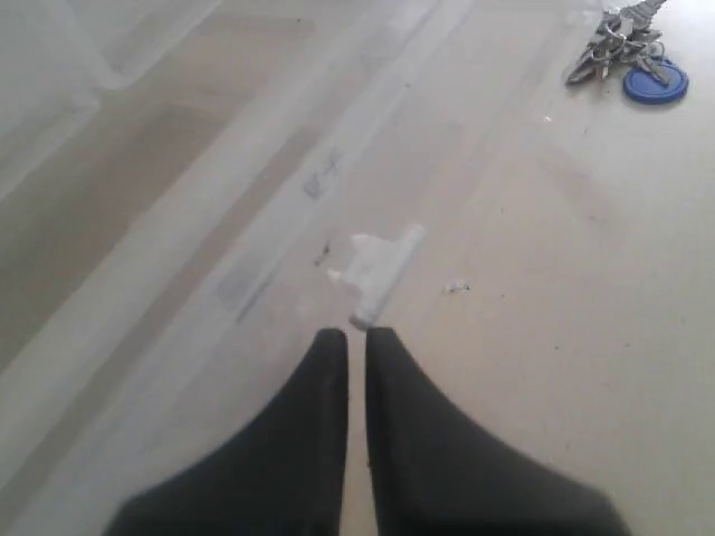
(1) Where along the depth axis is point (637,53), counting from the camera?
[A] 0.080 m [B] 0.309 m [C] 0.157 m [D] 0.041 m
Solution: [B] 0.309 m
(2) Of point (570,105) and point (699,270), which is a longer way from the camera?
[A] point (570,105) [B] point (699,270)
Solution: [A] point (570,105)
(3) Need depth of point (494,466) from the camera.
[A] 0.045 m [B] 0.032 m [C] 0.063 m
Solution: [C] 0.063 m
(4) Depth to point (413,184), please.
[A] 0.138 m [B] 0.031 m [C] 0.294 m [D] 0.065 m
Solution: [C] 0.294 m
(5) camera to point (193,153) distance pls
[A] 0.528 m [B] 0.366 m
Solution: [B] 0.366 m
(6) Estimate the distance from the camera to point (581,275).
[A] 0.366 m [B] 0.909 m [C] 0.577 m [D] 0.232 m
Solution: [D] 0.232 m
